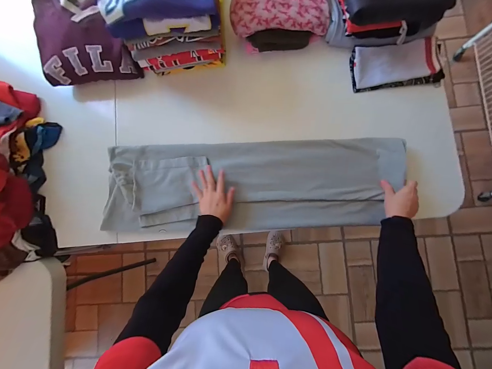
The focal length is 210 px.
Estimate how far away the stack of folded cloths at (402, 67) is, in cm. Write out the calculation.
Edges: (350, 71), (440, 59)
Physical span ≈ 23.8 cm
Span in pixels = sqrt((440 - 350)^2 + (71 - 59)^2) = 91 px
Depth = focal length * physical span / span in pixels = 210 * 23.8 / 91 = 54.9 cm
